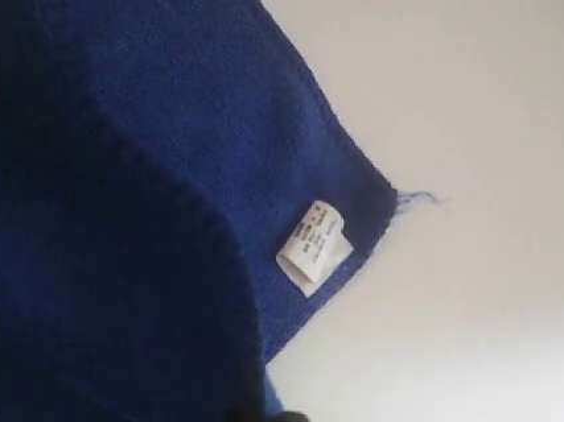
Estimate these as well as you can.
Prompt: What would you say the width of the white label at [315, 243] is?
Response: 1.9 centimeters

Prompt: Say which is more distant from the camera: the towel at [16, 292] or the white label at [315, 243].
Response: the white label

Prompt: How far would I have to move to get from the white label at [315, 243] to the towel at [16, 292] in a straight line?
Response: 8.9 centimeters

